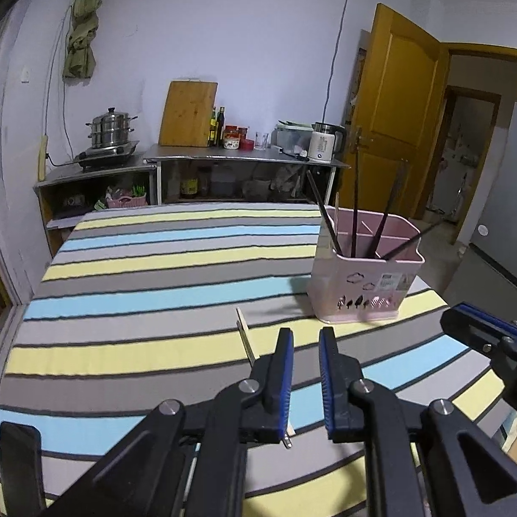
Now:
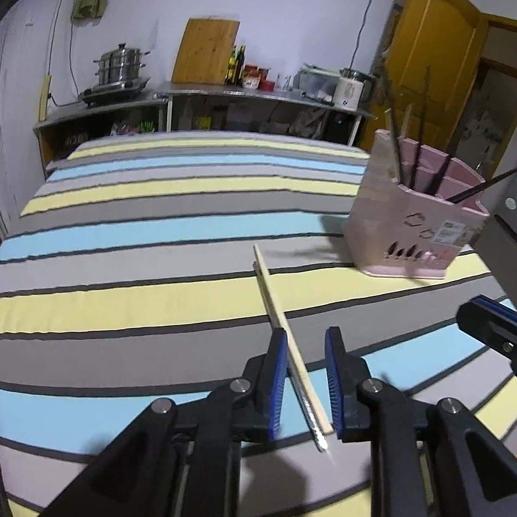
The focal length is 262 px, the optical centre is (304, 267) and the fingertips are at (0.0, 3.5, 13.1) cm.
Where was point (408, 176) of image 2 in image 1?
[348, 243]
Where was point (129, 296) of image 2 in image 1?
[147, 348]
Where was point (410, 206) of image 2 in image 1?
[348, 268]
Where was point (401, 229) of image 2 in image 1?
[345, 286]
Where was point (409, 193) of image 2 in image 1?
[345, 259]
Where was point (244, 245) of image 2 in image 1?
[229, 308]
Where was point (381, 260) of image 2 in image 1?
[335, 311]
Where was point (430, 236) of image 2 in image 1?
[372, 287]
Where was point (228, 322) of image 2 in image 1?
[221, 364]
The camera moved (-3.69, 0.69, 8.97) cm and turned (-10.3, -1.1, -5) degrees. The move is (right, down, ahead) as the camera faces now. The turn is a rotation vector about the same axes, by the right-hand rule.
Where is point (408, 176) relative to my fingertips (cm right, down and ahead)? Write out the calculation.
Match in image 1: (348, 243)
Lens distortion: too large to triangulate
Depth by eye ~ 25.1 cm
Right of the camera ~ 11.1 cm
Down from the camera ~ -9.8 cm
From the fingertips = (right, down, depth) - fingertips = (11.1, -9.8, 25.1) - (0.0, 3.5, 13.1) = (11.1, -13.3, 12.0) cm
If I closed now, would that point be between the fingertips? no
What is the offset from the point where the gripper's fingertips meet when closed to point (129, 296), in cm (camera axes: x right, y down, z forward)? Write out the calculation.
Match in image 1: (147, 348)
Lens distortion: too large to triangulate
Depth by eye ~ 19.2 cm
Right of the camera ~ -15.4 cm
Down from the camera ~ 2.5 cm
From the fingertips = (right, down, depth) - fingertips = (-15.4, 2.5, 19.2) - (0.0, 3.5, 13.1) = (-15.4, -1.0, 6.1) cm
If I closed now, would that point be between the fingertips? no
